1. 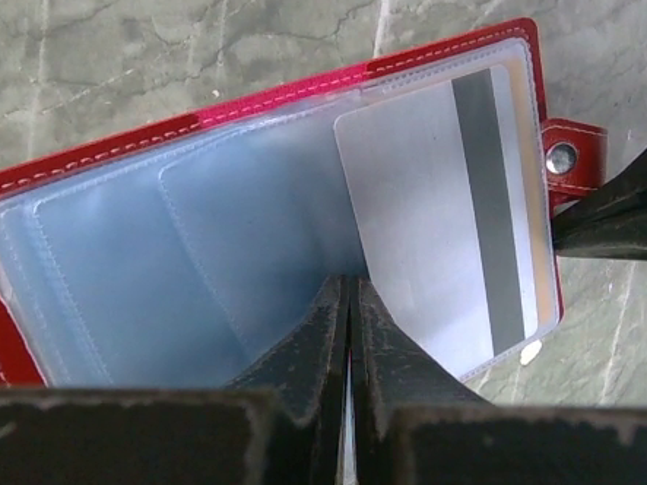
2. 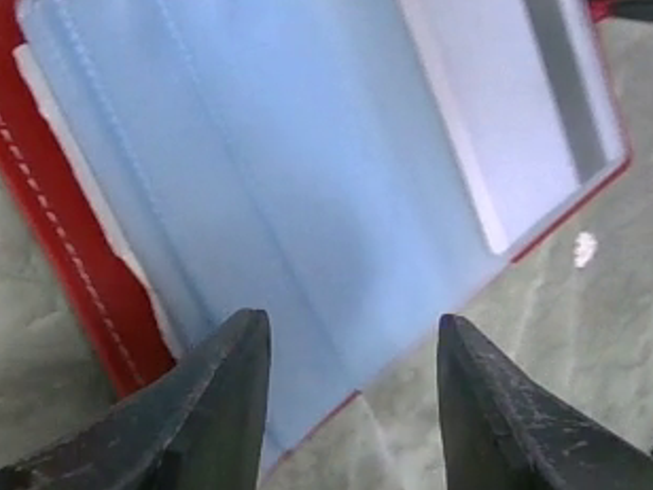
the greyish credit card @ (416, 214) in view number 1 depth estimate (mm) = 149
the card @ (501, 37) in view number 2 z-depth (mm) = 191
